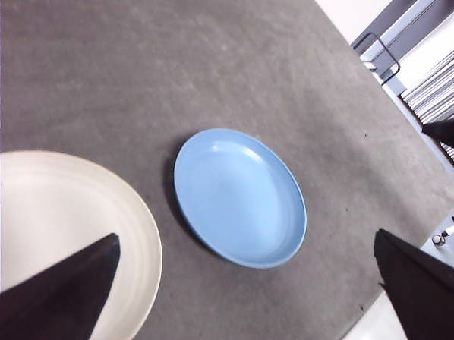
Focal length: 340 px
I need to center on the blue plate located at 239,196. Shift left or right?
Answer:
Left.
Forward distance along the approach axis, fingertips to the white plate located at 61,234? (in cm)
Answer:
17.2 cm.
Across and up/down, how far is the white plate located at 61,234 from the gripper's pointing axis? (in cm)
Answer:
Left 17.5 cm, down 10.9 cm.
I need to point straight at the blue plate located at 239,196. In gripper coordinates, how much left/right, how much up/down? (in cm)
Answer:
Left 1.3 cm, down 13.8 cm.
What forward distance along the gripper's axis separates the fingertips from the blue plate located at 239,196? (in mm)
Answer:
310 mm.
